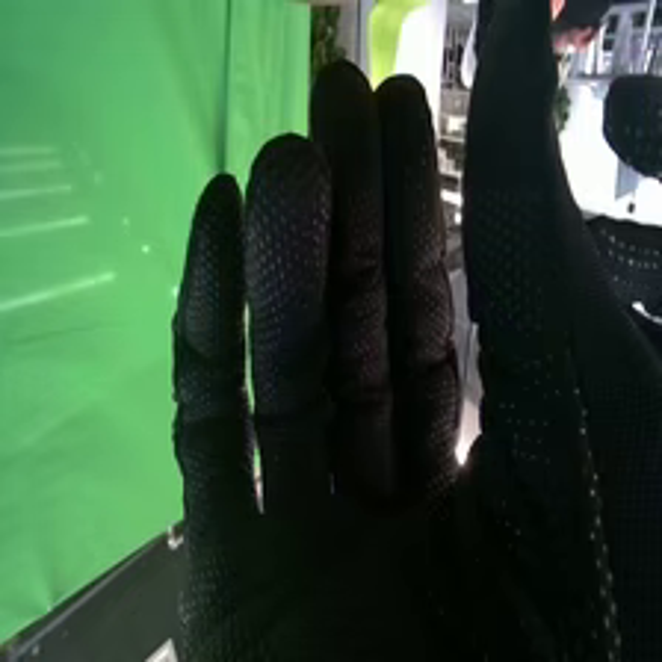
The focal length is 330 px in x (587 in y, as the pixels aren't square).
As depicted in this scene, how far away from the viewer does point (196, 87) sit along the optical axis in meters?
1.010

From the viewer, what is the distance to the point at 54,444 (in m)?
0.916

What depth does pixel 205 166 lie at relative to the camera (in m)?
1.074

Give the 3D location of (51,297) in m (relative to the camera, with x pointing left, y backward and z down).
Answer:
(0.724, -0.847, -0.046)

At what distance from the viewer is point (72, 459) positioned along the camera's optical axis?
3.125 feet

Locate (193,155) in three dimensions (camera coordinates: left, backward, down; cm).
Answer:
(44.0, -104.1, -30.6)

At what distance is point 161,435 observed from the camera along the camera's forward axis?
1130mm

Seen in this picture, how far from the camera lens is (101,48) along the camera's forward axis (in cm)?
84.6

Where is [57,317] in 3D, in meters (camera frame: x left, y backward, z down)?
(0.723, -0.864, -0.016)

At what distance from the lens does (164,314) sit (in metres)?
1.068

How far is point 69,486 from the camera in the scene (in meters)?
0.959

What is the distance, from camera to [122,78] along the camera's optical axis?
88.7 centimetres
